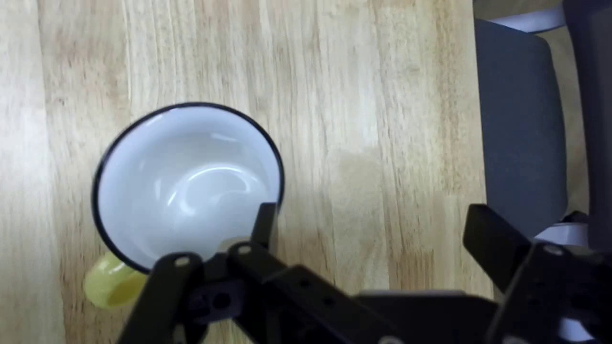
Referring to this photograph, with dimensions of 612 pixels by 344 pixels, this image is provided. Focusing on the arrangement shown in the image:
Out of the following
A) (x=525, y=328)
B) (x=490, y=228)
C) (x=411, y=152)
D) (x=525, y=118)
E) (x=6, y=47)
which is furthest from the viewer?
(x=525, y=118)

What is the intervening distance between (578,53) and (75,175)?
2.932 ft

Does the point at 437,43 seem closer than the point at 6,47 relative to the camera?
No

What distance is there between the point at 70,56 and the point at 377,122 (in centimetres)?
24.5

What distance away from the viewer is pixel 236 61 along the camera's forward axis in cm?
28.2

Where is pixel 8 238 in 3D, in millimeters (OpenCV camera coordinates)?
(-197, 42, 231)

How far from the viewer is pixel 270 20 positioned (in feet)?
0.96

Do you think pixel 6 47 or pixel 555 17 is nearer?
pixel 6 47

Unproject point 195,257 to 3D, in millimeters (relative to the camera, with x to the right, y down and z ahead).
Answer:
(-35, 26, 111)

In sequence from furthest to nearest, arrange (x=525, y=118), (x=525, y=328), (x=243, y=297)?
(x=525, y=118) → (x=243, y=297) → (x=525, y=328)

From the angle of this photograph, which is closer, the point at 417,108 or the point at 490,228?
the point at 490,228

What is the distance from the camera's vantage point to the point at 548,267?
0.331 feet

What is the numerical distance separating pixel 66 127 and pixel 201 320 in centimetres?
20.2

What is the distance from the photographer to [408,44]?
13.30 inches

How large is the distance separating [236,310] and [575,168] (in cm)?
88.4

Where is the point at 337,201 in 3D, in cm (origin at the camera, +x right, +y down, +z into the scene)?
(2.6, 2.5, 31.0)

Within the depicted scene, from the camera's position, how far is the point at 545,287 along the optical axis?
9.0 cm

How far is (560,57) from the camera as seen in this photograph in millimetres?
743

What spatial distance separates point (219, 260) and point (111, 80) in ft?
0.66

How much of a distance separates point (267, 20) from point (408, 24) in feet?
0.46

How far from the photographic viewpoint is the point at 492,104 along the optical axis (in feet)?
2.23

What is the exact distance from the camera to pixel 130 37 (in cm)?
25.6

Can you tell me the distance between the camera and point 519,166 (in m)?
0.70
